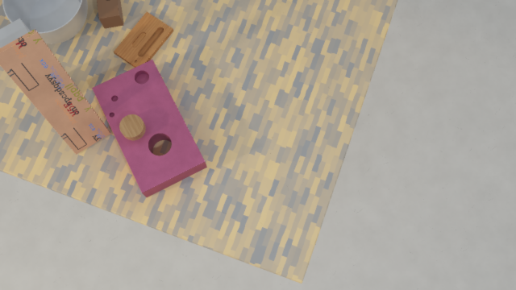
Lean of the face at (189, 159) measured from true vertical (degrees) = 90
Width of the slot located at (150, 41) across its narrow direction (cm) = 1.3
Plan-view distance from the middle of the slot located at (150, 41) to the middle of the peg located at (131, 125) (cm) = 17.9
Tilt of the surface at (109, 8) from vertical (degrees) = 90
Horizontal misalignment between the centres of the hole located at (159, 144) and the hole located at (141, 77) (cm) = 12.8
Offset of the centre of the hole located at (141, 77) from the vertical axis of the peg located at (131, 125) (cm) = 9.5
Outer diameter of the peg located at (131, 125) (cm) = 4.0
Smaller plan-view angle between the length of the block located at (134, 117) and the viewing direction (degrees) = 27
